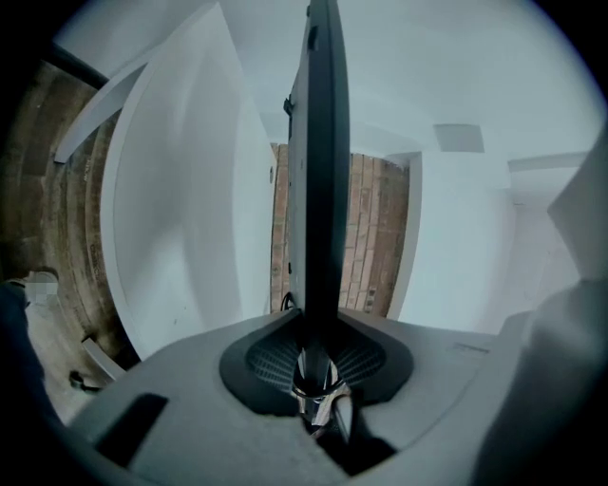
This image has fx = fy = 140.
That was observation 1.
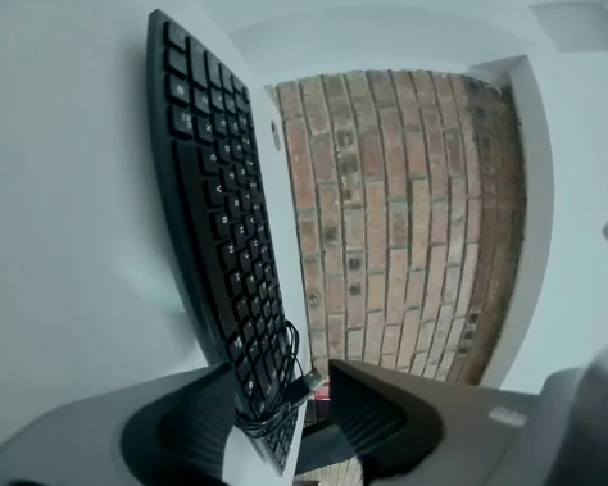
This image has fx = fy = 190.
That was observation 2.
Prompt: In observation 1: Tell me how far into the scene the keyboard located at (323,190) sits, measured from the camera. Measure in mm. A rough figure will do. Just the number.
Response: 61

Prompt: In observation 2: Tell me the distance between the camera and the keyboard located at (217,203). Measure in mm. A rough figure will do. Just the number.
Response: 116

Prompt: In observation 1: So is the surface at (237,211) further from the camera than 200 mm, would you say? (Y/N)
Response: Y

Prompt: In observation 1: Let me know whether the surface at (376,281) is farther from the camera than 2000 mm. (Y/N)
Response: N

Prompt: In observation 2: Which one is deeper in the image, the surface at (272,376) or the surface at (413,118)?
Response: surface at (413,118)

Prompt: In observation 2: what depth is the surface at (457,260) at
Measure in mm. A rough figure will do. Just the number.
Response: 533

